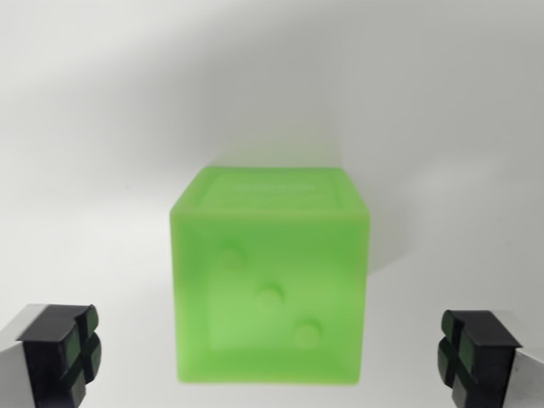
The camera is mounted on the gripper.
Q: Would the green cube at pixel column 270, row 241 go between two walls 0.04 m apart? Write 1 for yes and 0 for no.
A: 0
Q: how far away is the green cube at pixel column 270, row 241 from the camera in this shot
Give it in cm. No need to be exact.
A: 11
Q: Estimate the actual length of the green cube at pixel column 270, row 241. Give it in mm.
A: 72
